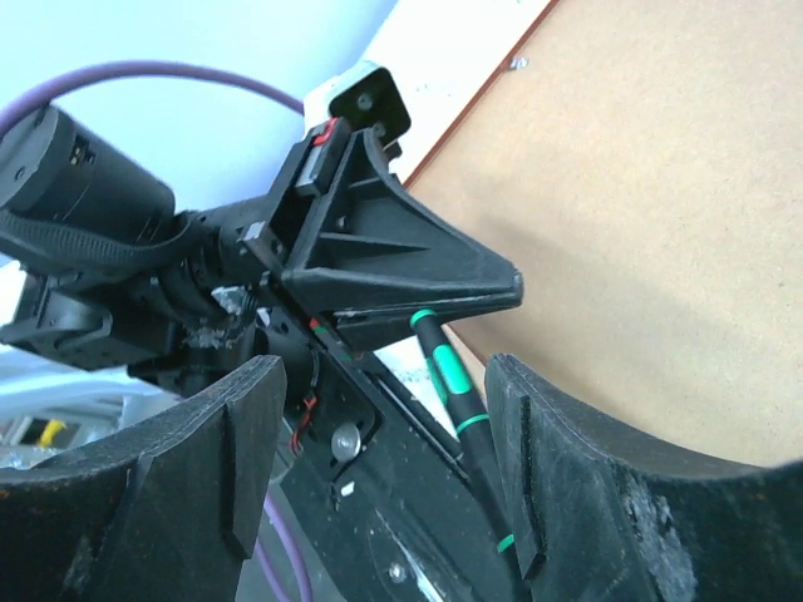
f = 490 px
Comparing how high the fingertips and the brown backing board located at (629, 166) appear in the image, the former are lower.
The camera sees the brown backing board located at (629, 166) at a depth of 32.4 cm.
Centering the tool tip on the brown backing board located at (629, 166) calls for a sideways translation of 15.6 cm to the right.
